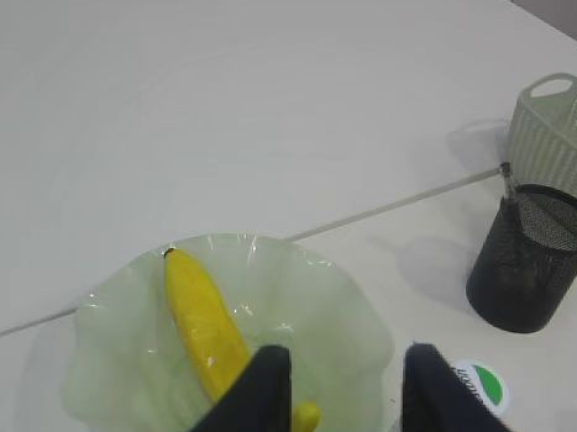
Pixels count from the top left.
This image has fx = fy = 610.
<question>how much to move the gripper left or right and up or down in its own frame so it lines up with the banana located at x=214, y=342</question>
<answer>left: 0.092 m, down: 0.157 m</answer>
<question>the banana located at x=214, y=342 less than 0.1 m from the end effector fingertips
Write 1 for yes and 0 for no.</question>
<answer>0</answer>
